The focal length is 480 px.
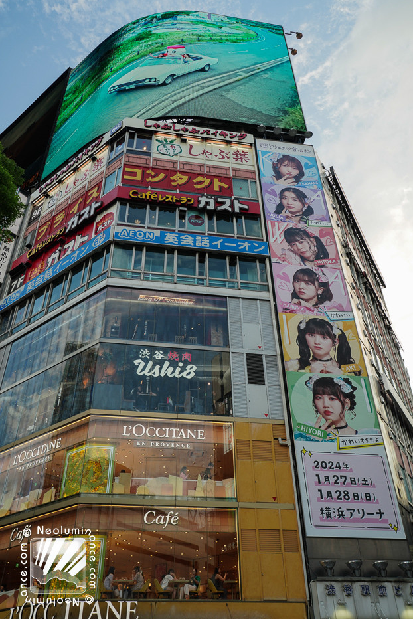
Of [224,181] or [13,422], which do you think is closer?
[13,422]

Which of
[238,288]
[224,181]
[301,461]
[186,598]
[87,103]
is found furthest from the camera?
[87,103]

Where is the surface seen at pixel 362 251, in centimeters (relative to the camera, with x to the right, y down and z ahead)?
(1353, -503, 4115)

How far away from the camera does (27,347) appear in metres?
24.6

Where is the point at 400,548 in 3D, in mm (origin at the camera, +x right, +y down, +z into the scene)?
(7281, 8949, 17793)

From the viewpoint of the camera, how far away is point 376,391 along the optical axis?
22.6 m

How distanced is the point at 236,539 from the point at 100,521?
498 cm

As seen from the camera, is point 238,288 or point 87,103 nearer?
point 238,288

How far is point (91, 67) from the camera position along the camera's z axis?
1698 inches

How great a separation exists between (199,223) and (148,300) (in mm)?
6215

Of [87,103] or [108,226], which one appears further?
[87,103]

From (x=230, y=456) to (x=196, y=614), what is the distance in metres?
5.51

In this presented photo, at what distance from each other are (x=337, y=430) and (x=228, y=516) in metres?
5.82

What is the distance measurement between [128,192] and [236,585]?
65.0 ft

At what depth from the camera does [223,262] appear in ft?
82.8

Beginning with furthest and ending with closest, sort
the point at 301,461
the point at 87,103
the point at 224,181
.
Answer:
the point at 87,103 → the point at 224,181 → the point at 301,461

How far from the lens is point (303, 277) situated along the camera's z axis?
81.2ft

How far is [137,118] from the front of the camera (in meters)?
32.6

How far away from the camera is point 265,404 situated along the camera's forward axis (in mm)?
20610

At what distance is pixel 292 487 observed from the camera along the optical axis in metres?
18.6

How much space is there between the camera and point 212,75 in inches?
1478

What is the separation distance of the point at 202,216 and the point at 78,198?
27.9ft

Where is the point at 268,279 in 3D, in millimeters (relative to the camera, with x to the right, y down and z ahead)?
(3212, -1563, 24609)
